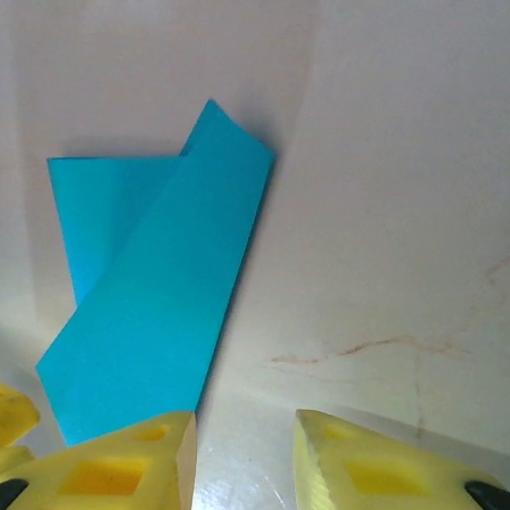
From the fingertips, the distance to the slim cyan-blue paper plane seen at (129, 361) comes to 5.7 cm.
